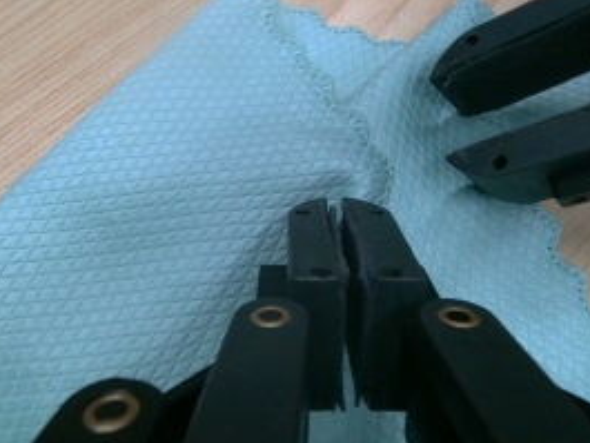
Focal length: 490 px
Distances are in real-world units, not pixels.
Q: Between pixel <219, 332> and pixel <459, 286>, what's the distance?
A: 4.8 centimeters
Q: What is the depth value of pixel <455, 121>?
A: 12.4 centimeters
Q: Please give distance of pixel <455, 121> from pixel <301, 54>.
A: 4.4 centimeters
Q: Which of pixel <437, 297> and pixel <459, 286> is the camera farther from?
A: pixel <459, 286>
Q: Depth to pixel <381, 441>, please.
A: 8.8 centimeters
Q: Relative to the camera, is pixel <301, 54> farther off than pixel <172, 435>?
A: yes
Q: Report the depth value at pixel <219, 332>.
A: 9.3 centimeters
